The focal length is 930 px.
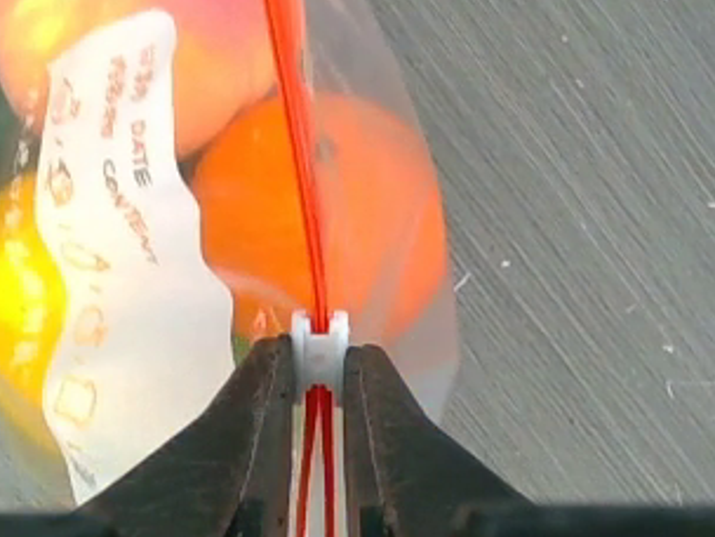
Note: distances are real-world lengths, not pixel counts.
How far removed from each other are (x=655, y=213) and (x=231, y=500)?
377mm

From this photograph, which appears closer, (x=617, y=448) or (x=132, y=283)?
(x=132, y=283)

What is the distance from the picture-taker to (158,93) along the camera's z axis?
0.198 meters

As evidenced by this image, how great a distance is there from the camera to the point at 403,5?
1.324ft

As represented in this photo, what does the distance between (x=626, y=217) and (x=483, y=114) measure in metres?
0.082

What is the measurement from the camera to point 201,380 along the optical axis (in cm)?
19.0

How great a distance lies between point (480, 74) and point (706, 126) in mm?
115

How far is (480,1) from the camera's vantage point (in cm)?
41.4

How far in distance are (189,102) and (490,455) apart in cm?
24.7

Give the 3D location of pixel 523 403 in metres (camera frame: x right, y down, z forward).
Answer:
(0.071, 0.058, 0.403)

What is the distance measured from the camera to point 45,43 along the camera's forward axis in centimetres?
21.7

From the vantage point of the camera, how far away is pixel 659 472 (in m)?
0.417

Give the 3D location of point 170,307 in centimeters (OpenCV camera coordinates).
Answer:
(-3.9, 0.8, 19.3)

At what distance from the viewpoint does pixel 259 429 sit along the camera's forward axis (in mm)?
104

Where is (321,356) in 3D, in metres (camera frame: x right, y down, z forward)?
(-0.006, 0.014, 0.145)

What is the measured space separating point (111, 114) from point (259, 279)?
0.050 metres

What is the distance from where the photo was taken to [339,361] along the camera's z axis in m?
0.146

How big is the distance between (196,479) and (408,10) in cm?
34.3

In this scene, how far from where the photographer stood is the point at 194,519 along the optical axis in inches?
3.08

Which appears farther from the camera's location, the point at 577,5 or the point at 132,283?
the point at 577,5
